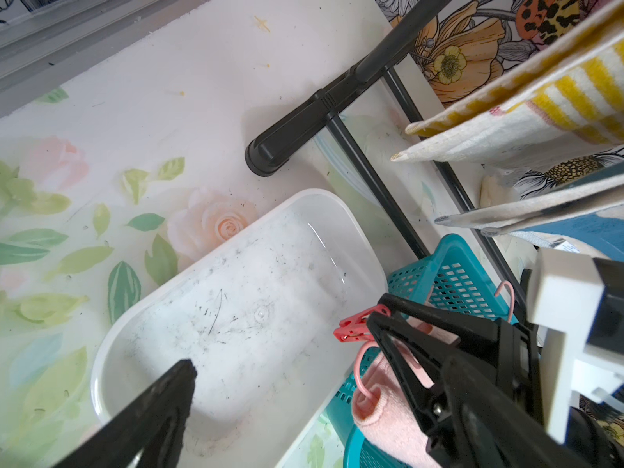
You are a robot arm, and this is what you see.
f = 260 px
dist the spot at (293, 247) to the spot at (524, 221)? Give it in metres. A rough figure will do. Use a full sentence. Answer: The distance separating the spot at (293, 247) and the spot at (524, 221) is roughly 0.23 m.
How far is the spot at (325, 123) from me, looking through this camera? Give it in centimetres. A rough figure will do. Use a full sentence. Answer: The spot at (325, 123) sits 33 cm from the camera.
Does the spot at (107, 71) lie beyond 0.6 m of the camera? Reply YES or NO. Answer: NO.
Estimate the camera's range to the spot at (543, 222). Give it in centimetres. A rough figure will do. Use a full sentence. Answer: From the viewpoint of this photo, the spot at (543, 222) is 21 cm away.
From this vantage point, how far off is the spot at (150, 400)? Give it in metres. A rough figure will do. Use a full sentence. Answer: From the lens, the spot at (150, 400) is about 0.08 m away.
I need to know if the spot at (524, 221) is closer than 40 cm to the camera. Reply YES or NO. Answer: YES.
